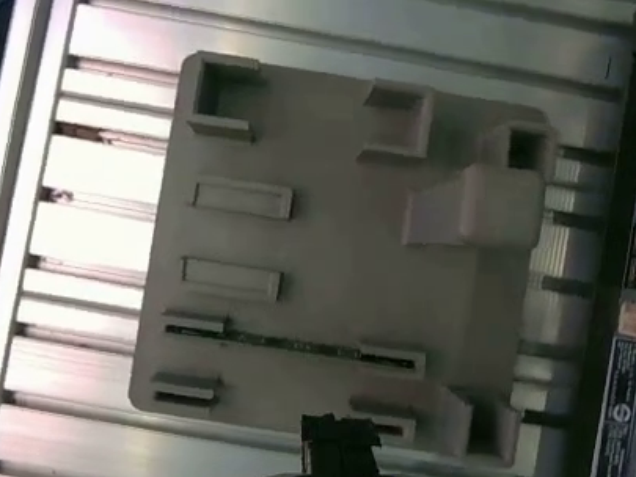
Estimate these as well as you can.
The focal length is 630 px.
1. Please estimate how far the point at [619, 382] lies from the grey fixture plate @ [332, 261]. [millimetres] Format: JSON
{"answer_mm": 175}
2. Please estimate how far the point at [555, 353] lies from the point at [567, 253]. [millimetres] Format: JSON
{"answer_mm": 60}
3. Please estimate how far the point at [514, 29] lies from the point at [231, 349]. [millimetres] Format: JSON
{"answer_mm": 252}
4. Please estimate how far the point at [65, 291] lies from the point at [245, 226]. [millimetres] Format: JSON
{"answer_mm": 113}
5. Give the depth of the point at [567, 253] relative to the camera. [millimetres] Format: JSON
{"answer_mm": 374}
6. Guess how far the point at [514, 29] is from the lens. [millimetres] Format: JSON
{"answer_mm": 370}
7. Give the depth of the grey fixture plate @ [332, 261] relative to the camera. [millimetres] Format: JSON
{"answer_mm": 357}
